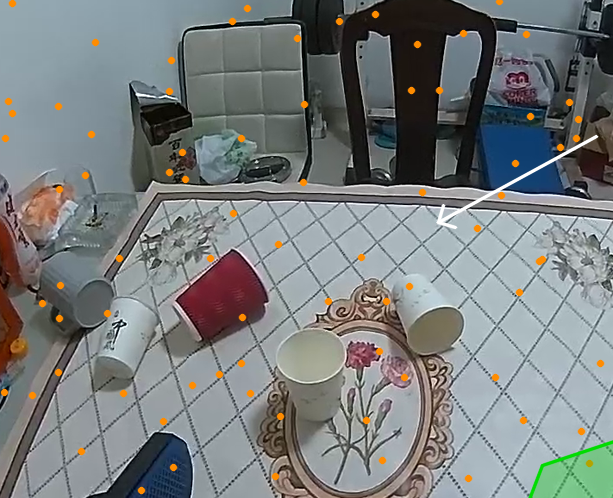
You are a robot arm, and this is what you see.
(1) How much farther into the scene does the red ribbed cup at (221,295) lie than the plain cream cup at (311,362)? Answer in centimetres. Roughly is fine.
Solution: 13
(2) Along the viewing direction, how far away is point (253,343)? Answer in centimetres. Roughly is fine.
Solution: 71
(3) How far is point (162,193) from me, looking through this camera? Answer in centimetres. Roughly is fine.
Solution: 103
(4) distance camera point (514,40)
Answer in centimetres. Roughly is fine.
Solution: 232
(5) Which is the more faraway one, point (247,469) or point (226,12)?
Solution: point (226,12)
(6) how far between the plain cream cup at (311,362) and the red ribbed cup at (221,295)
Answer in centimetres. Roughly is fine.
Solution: 18
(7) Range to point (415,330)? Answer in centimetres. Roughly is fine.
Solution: 63
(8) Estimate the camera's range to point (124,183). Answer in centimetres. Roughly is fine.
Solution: 144
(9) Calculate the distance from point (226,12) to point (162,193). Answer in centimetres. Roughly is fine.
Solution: 126
